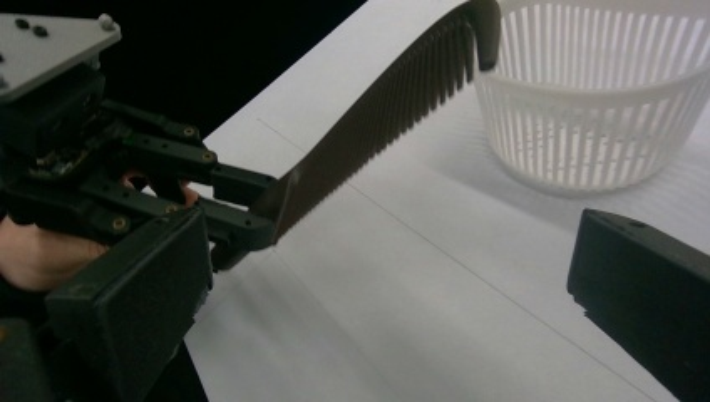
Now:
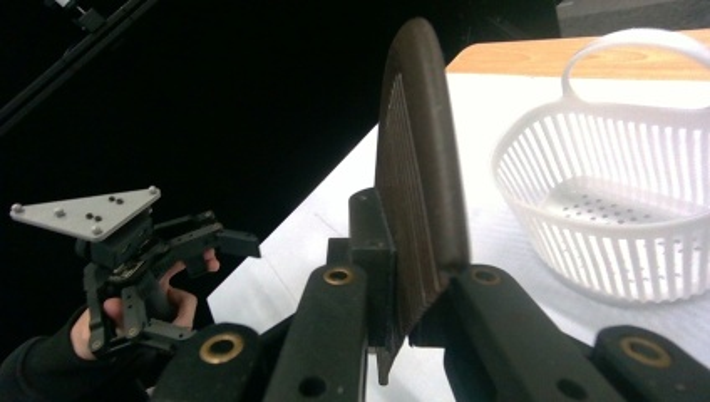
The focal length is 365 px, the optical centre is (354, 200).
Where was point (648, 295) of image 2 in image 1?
[595, 182]
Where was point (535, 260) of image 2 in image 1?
[489, 160]
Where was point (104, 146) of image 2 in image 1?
out of view
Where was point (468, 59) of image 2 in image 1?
out of view
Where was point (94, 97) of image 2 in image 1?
out of view
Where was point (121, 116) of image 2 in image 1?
out of view
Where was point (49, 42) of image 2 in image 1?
out of view
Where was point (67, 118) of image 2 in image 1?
out of view
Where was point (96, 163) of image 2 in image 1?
out of view
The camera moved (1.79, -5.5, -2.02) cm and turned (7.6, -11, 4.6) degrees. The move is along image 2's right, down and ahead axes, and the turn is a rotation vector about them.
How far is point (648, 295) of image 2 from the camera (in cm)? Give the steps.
Same point in image 1: (595, 182)
Lens distortion: small
With the camera's turn undone = (595, 182) rotated by (-7.6, 11, -4.6) degrees = (711, 206)
Disparity in y = 206 - 295 = -89 px
Pixels from centre = 206 - 200 = 6 px
Depth = (focal length * move down - pixels from centre * move ahead) / disparity = (365 * (-5.5) - 6 * (-2.02)) / (-89) = (-2007.5 - (-12.12)) / (-89) = -1995.38 / (-89) = 22.4 cm
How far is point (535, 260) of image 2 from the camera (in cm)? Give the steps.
Same point in image 1: (489, 160)
Lens distortion: small
With the camera's turn undone = (489, 160) rotated by (-7.6, 11, -4.6) degrees = (572, 193)
Disparity in y = 193 - 260 = -67 px
Pixels from centre = 193 - 200 = -7 px
Depth = (focal length * move down - pixels from centre * move ahead) / disparity = (365 * (-5.5) - (-7) * (-2.02)) / (-67) = (-2007.5 - 14.14) / (-67) = -2021.64 / (-67) = 30.2 cm
